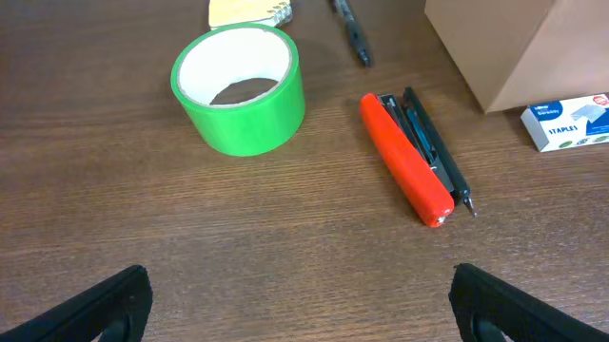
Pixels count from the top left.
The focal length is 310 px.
Q: Which lies nearer to the arm's fingertips, the black pen at (354, 34) or the green tape roll at (244, 51)?
A: The green tape roll.
